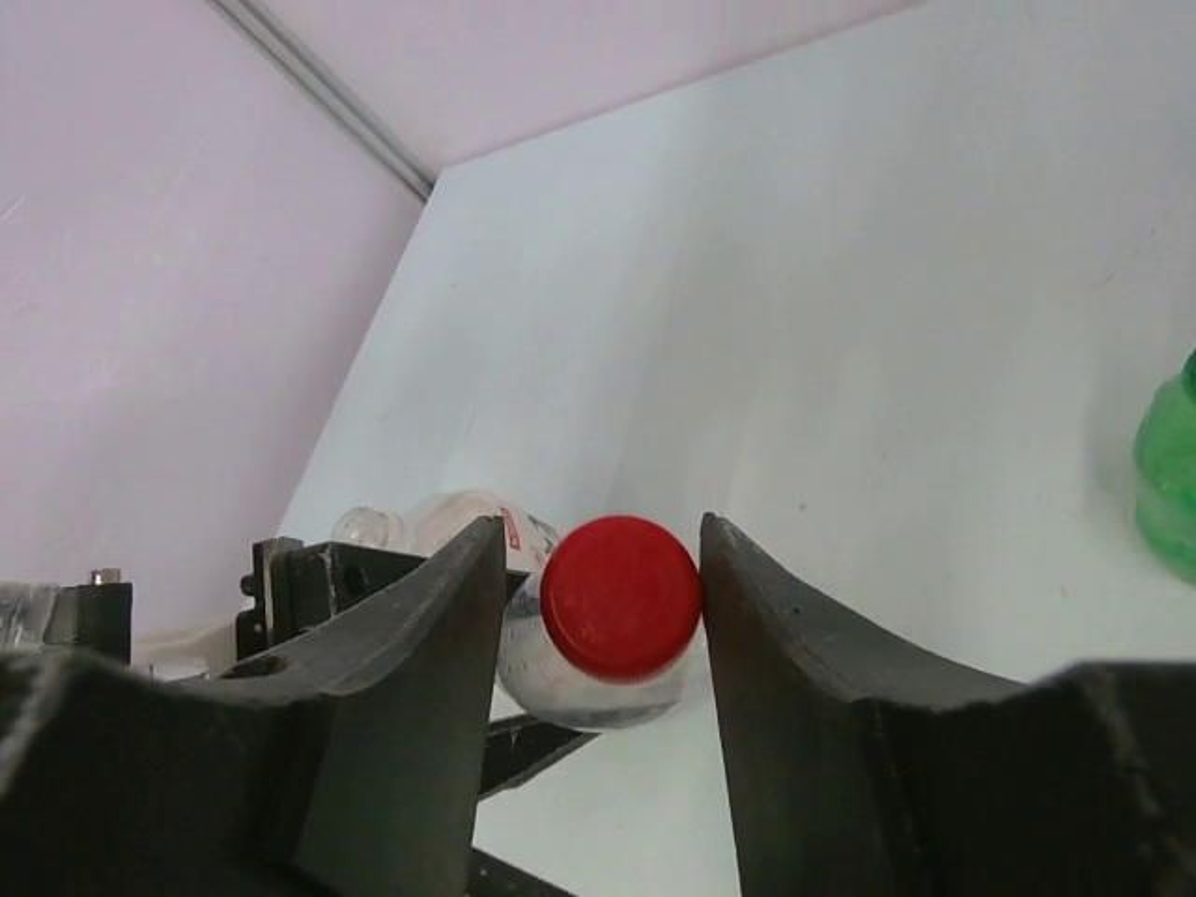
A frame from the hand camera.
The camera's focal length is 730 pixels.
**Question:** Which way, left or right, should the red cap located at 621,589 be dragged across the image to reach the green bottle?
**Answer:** right

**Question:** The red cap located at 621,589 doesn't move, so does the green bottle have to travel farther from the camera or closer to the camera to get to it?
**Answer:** closer

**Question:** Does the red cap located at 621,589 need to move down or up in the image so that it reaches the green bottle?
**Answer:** up

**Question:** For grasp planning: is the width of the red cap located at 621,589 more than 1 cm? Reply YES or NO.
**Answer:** YES

